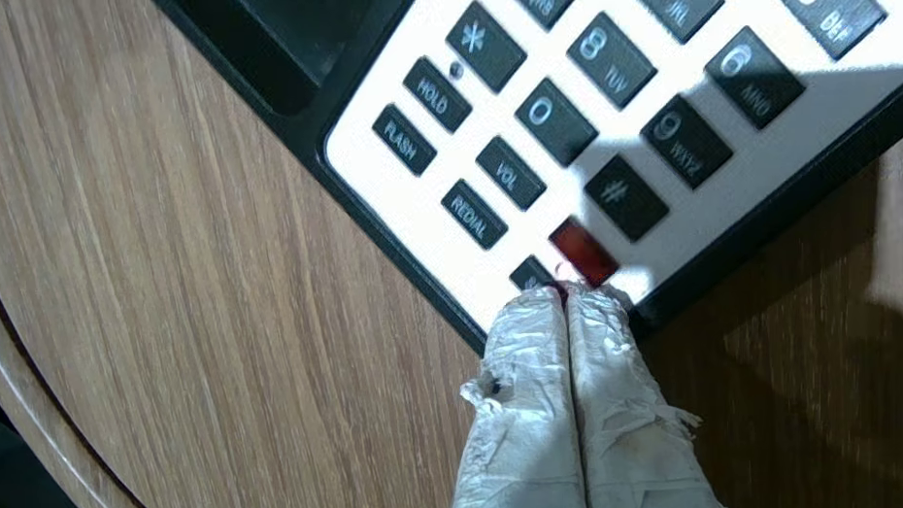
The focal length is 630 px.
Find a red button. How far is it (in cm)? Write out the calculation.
Pixel: (583, 249)
Opposite edges: (558, 226), (608, 279)
Size in pixels = √((608 - 558)² + (279 - 226)²) = 73 px
Physical size ≈ 1.5 cm
Distance from the camera = focal length × physical size / size in pixels = 630 × 1.5 / 73 = 12.9 cm
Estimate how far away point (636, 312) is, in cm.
12.9
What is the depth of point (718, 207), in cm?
11.6
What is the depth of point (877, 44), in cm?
9.8
